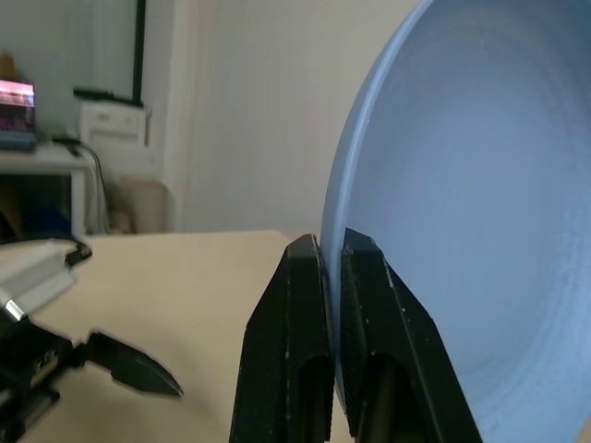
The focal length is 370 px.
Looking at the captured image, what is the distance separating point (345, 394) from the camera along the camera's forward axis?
0.224ft

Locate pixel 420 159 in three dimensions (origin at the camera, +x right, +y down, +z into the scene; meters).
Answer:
(0.043, -0.021, 0.121)

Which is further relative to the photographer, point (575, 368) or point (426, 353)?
point (575, 368)

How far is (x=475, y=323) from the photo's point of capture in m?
0.145

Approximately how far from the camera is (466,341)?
14.4cm

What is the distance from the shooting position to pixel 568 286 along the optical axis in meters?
0.169

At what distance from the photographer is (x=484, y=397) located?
0.477ft

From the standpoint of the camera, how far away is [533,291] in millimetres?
162

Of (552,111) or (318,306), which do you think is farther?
(552,111)

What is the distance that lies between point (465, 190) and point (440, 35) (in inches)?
2.16

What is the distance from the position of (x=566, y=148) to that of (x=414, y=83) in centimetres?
10.0

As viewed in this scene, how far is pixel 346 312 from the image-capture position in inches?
2.75

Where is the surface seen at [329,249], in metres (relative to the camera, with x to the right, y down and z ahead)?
(0.008, 0.006, 0.077)

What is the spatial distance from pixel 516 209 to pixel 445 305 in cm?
5.6

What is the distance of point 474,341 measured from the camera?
0.147 m

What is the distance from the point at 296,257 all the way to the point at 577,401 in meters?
0.158

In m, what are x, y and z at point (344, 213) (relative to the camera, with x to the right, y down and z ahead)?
(0.012, -0.002, 0.078)

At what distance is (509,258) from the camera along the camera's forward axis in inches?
6.02

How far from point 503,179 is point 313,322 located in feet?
0.402

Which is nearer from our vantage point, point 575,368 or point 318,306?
point 318,306

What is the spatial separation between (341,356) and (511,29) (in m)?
0.134
